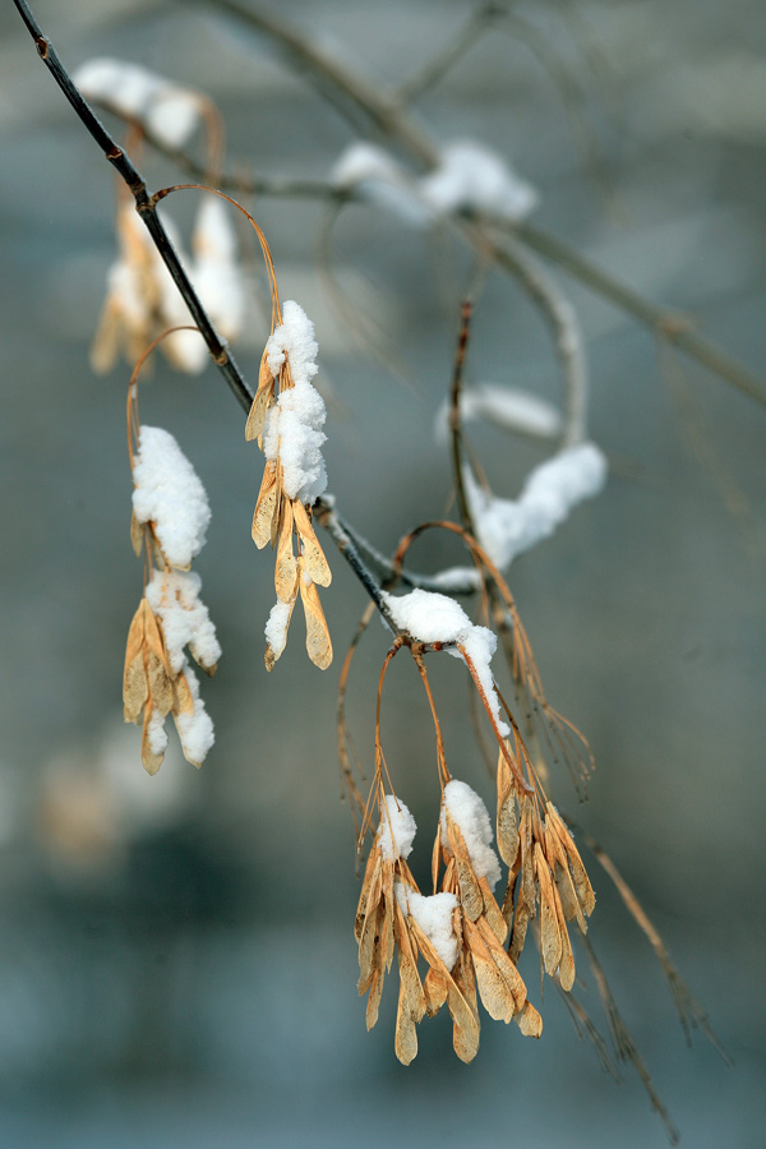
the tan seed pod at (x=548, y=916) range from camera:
0.21 meters
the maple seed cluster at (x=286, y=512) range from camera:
0.20 meters
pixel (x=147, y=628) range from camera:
0.22 meters
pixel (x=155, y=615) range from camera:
0.22 meters
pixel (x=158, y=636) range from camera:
0.22 meters
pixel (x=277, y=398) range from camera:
0.20 meters
